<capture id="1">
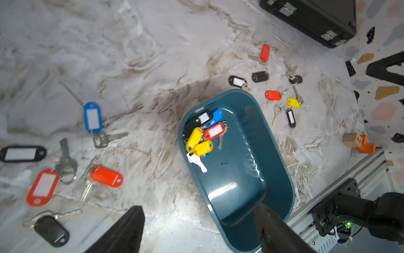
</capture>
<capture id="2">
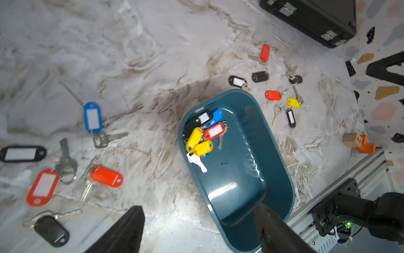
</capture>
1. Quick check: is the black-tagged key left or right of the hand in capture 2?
left
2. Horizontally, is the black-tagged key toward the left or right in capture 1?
left
